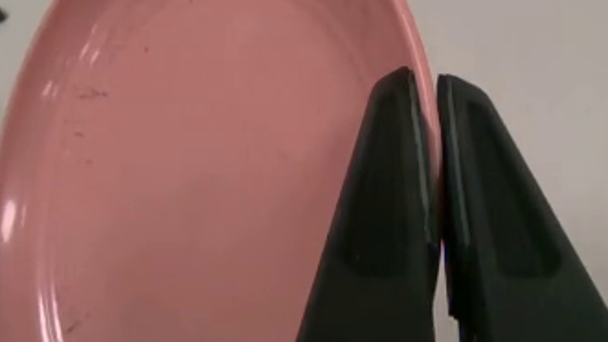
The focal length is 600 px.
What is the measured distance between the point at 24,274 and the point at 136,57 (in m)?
0.077

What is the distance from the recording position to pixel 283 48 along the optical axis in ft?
0.531

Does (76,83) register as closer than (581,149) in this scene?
Yes

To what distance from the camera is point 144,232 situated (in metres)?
0.192

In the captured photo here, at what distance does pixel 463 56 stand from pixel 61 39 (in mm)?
341

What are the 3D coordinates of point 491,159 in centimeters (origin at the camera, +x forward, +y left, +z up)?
(9.7, -3.1, 0.2)

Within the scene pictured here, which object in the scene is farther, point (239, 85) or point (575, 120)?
point (575, 120)

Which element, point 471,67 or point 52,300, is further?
point 471,67

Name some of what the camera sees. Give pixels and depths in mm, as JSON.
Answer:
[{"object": "plate", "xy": [193, 129], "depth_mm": 183}]

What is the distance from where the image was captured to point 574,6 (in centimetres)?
48.4

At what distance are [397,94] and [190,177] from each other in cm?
9.0

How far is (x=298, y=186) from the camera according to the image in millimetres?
156

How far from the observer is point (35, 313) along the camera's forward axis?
20.4cm

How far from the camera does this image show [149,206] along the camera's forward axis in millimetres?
192

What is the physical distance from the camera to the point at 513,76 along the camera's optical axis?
0.450 metres

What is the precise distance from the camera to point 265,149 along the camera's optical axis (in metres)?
0.165

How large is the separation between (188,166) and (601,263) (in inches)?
10.67

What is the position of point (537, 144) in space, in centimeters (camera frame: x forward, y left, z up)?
(40.7, -16.2, 1.8)
